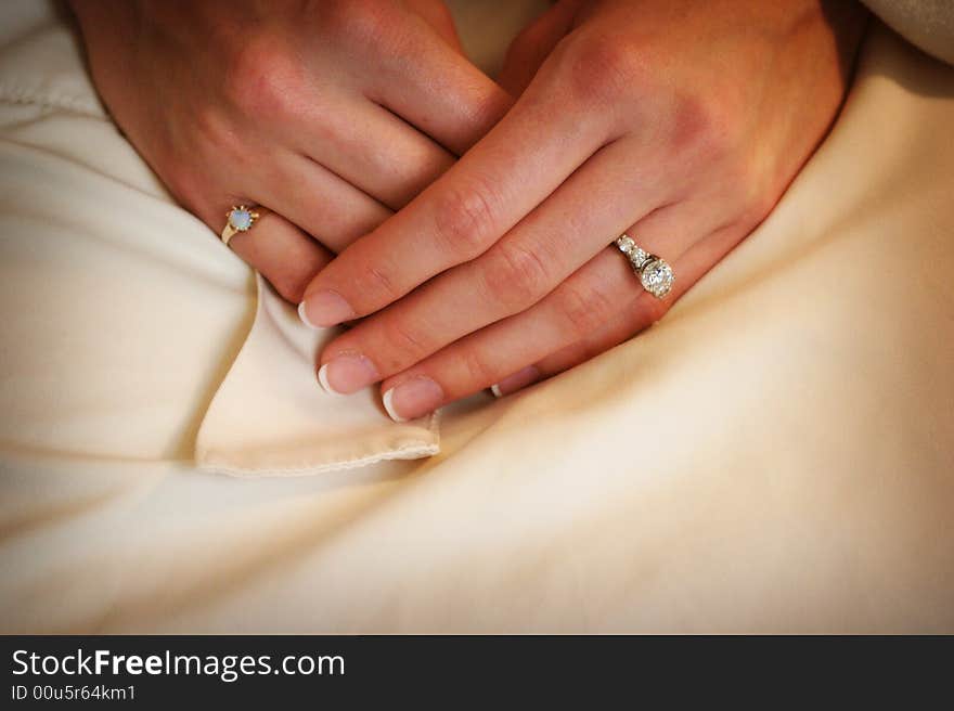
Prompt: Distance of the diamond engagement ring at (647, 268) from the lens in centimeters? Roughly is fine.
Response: approx. 28 cm

